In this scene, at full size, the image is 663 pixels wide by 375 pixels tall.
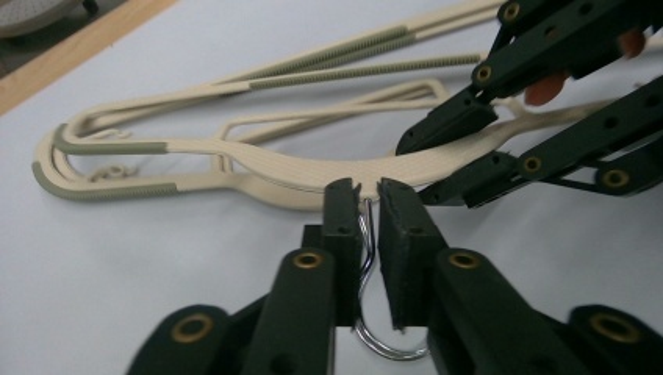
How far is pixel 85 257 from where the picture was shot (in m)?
0.21

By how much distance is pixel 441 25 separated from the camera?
24.7 centimetres

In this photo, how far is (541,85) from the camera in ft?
0.44

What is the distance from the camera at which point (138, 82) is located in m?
0.27

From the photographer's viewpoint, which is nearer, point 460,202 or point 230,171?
point 460,202

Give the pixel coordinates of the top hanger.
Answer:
(313, 167)

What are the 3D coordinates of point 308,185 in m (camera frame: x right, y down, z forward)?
(-0.009, -0.001, 0.126)

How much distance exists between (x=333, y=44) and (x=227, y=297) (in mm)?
188

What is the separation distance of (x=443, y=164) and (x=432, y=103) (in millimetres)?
103

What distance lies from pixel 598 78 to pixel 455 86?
3.31 inches

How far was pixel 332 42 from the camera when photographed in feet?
0.84

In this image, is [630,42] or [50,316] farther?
[50,316]

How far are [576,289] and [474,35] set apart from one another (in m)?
0.18

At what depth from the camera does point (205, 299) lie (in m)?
0.18

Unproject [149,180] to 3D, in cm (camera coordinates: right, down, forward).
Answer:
(-11.9, -0.5, 22.0)

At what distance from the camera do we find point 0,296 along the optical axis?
0.666 feet

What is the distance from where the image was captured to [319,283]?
2.57 inches

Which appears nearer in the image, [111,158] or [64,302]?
[64,302]
